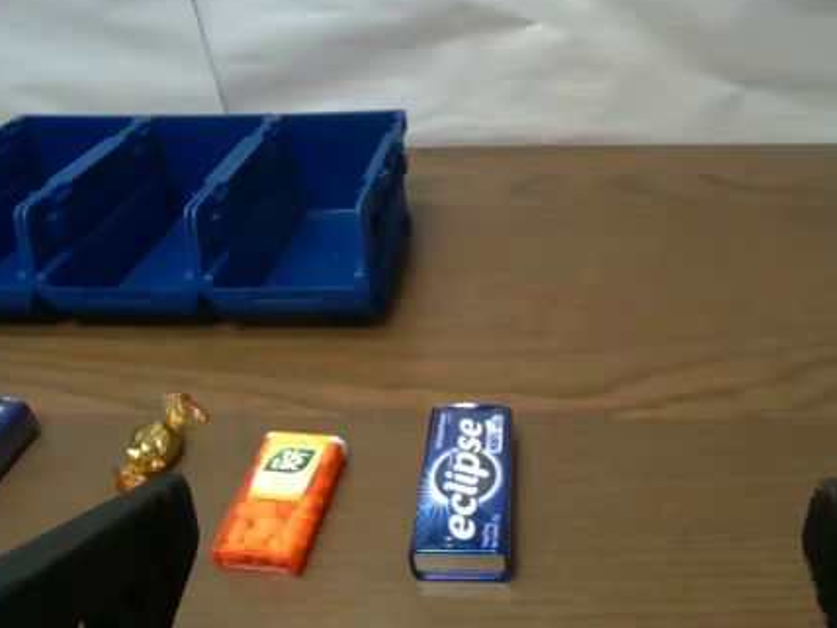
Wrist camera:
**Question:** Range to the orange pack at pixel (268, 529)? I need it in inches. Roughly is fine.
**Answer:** Around 10 inches

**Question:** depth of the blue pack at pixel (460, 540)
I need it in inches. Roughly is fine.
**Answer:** Around 10 inches

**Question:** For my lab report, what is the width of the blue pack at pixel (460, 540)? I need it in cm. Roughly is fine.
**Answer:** Around 4 centimeters

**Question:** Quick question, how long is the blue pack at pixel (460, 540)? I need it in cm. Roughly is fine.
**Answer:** Around 8 centimeters

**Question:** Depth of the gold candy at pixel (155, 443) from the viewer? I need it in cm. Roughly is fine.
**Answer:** Around 31 centimeters

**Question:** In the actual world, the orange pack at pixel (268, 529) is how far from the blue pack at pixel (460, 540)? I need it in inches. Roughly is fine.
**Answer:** Around 3 inches

